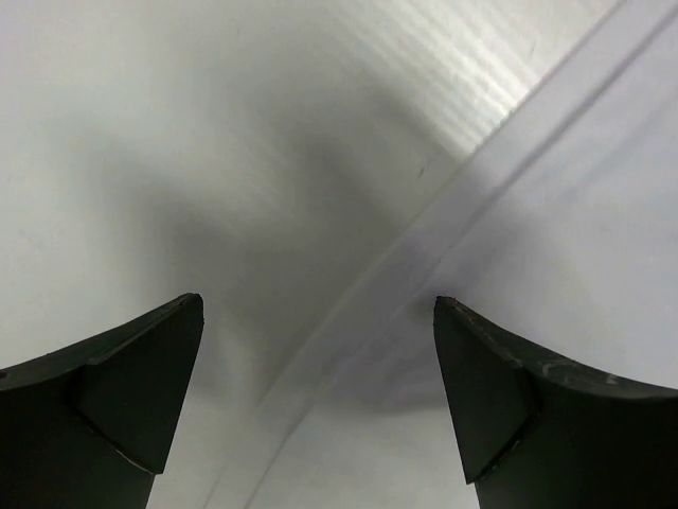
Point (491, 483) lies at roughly 9.5 cm from the camera.
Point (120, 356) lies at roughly 9.4 cm from the camera.
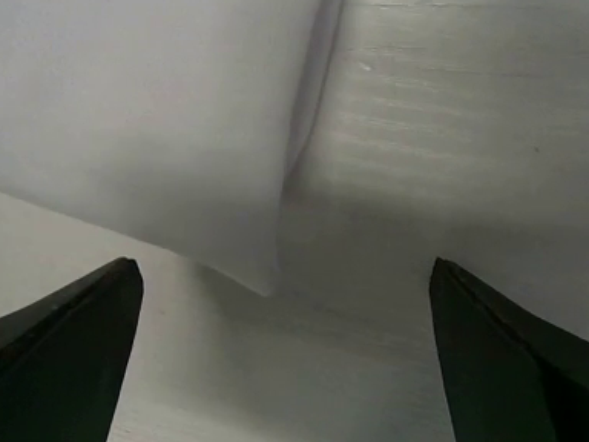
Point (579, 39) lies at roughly 12.0 cm from the camera.
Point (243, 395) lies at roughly 18.4 cm from the camera.
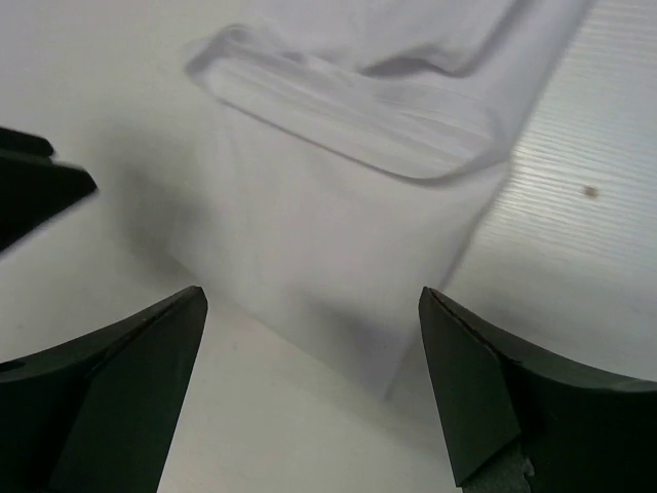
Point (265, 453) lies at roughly 30.2 cm from the camera.
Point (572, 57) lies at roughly 20.9 cm from the camera.
